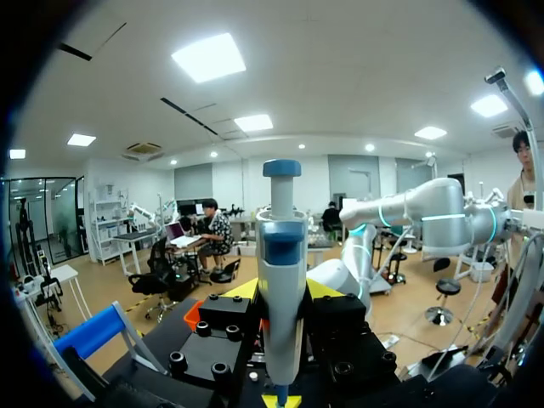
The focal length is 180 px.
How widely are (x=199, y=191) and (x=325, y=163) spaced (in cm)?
424.7

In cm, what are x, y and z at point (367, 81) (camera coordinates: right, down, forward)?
(104.5, -159.7, 156.5)

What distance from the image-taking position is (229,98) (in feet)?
6.578

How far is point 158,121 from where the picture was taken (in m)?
2.126

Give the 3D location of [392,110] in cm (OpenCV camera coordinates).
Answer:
(181.6, -167.1, 219.4)

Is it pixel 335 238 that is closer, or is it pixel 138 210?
pixel 138 210

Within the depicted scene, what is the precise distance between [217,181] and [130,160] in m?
2.929

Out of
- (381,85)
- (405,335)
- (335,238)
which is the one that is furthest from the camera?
(335,238)

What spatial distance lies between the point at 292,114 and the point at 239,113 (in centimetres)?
88.8

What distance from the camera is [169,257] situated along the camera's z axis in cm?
188.5

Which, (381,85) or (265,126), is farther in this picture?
(265,126)

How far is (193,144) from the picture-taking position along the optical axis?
366.7 centimetres

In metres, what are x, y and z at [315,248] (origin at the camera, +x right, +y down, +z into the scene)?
(0.352, 0.363, 1.793)

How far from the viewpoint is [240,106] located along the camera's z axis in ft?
7.542

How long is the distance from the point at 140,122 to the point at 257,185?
12.443 feet

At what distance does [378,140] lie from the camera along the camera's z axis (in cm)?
352.0

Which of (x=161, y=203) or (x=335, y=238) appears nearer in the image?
(x=161, y=203)

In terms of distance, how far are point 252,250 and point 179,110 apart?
2.989 m

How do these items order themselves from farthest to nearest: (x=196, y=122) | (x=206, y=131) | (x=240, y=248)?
(x=240, y=248) > (x=206, y=131) > (x=196, y=122)

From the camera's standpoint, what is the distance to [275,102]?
226.6 centimetres

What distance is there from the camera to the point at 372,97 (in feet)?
6.305

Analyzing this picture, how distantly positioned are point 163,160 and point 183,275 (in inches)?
140.08

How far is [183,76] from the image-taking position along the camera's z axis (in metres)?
1.312
